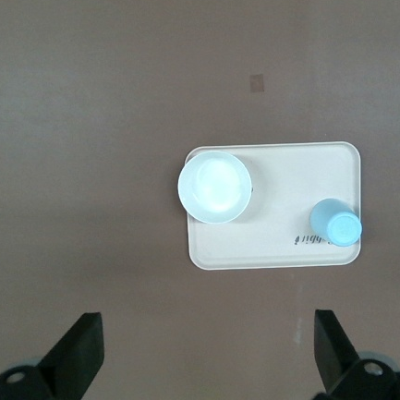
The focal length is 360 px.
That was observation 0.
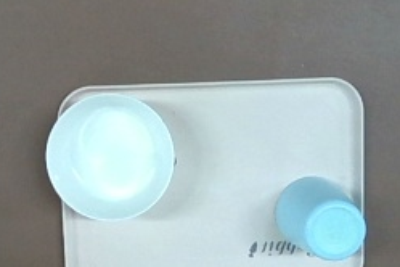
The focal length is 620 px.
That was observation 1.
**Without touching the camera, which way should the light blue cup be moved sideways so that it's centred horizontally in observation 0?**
Left

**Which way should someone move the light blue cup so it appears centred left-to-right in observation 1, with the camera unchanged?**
Left

